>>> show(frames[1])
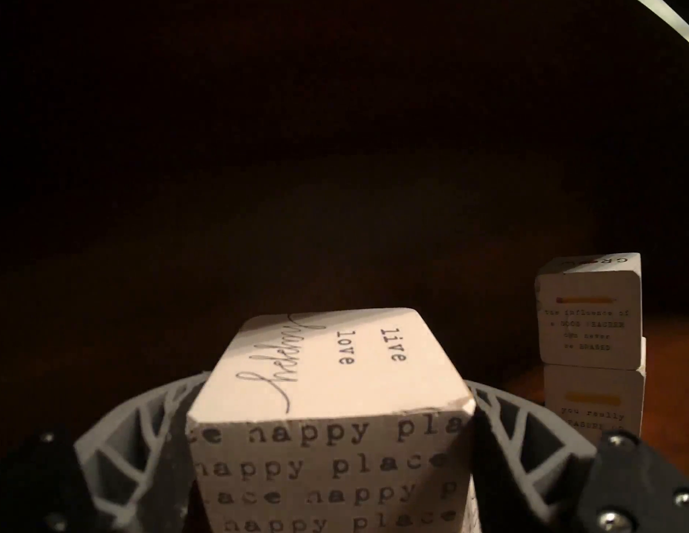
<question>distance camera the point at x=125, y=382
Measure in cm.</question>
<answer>28.1</answer>
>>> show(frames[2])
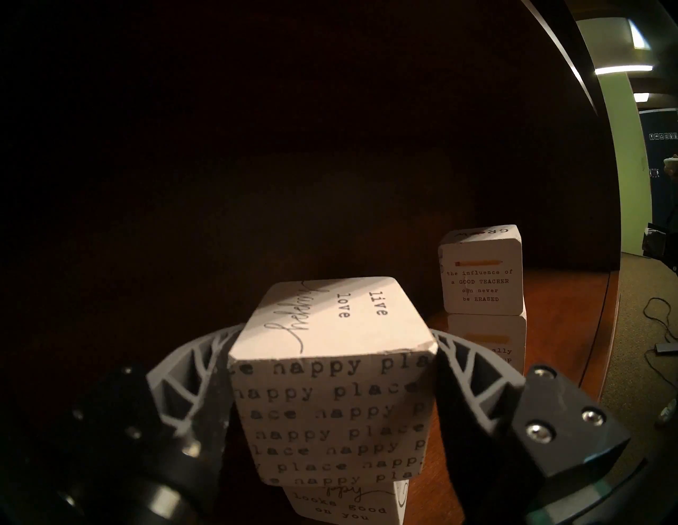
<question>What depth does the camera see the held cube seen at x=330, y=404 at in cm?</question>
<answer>8.6</answer>
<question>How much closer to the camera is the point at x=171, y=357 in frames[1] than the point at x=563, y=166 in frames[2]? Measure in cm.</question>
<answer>13.2</answer>
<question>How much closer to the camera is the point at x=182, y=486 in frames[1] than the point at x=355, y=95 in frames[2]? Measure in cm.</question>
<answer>11.1</answer>
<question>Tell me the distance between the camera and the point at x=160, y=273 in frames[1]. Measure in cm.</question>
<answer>29.4</answer>
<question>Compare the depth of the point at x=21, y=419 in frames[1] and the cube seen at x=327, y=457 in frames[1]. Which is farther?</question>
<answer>point at x=21, y=419 in frames[1]</answer>
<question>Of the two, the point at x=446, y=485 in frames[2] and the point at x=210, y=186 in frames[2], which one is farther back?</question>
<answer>point at x=210, y=186 in frames[2]</answer>
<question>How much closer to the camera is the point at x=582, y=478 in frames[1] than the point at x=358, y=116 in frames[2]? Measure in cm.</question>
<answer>18.1</answer>
